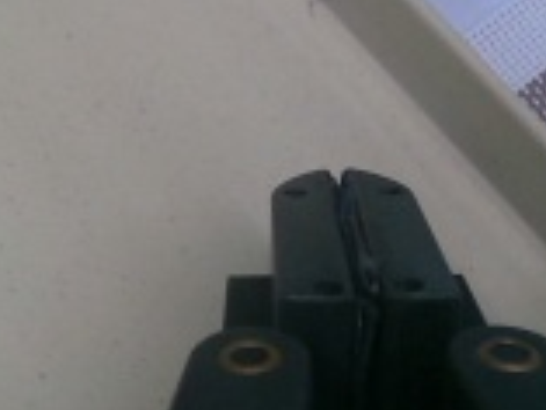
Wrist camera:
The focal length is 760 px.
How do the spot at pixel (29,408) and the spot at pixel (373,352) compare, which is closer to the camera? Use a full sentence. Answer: For the spot at pixel (29,408) versus the spot at pixel (373,352), closer to the camera is the spot at pixel (373,352).
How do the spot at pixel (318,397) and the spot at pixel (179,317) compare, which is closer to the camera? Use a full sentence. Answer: For the spot at pixel (318,397) versus the spot at pixel (179,317), closer to the camera is the spot at pixel (318,397).
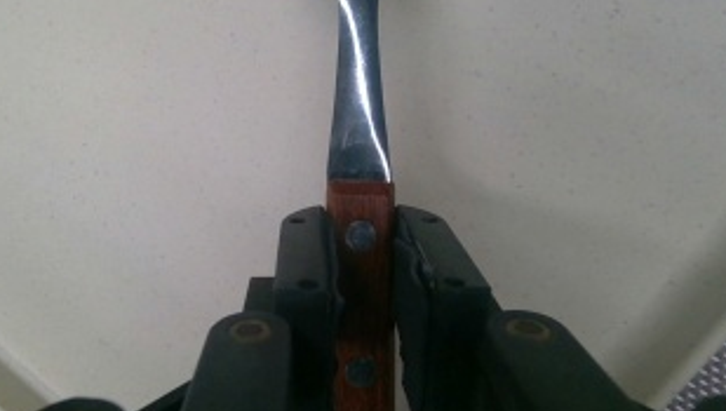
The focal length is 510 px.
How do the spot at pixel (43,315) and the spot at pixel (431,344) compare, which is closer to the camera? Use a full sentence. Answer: For the spot at pixel (43,315) versus the spot at pixel (431,344), closer to the camera is the spot at pixel (431,344).
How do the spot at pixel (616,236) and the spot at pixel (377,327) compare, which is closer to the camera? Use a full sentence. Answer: For the spot at pixel (616,236) versus the spot at pixel (377,327), closer to the camera is the spot at pixel (377,327).
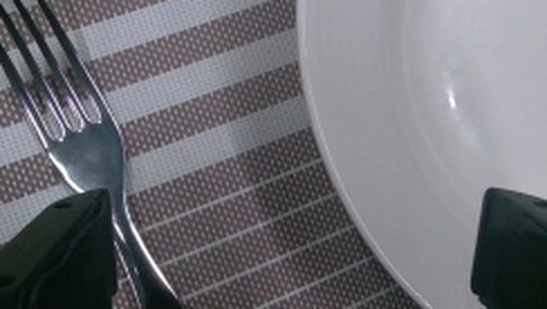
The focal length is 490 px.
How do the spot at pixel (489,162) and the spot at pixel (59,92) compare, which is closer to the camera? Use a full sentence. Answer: For the spot at pixel (489,162) versus the spot at pixel (59,92), closer to the camera is the spot at pixel (59,92).
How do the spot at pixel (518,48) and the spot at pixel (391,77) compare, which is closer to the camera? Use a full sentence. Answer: For the spot at pixel (518,48) versus the spot at pixel (391,77), closer to the camera is the spot at pixel (391,77).
